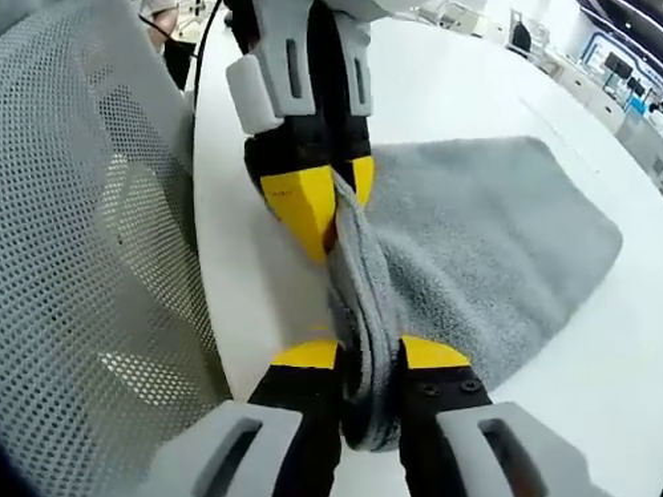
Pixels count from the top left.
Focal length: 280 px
If I'm looking through this camera, how far away is the spot at (388, 52)? 39 cm
Say how much deeper the spot at (575, 53) sits than the spot at (403, 227). 319 cm
What's the difference between how far the spot at (409, 118) is and how far the spot at (428, 302) is from the camera? 12 cm
What's the distance to the spot at (312, 0) from the camera position? 9 cm
What's the range from the camera to the spot at (380, 121)? 26 cm
What distance is there between the spot at (409, 118) and the spot at (312, 0)? 21 cm
Taking depth into account, what's the distance between the spot at (403, 227) and the spot at (428, 302)? 6 cm
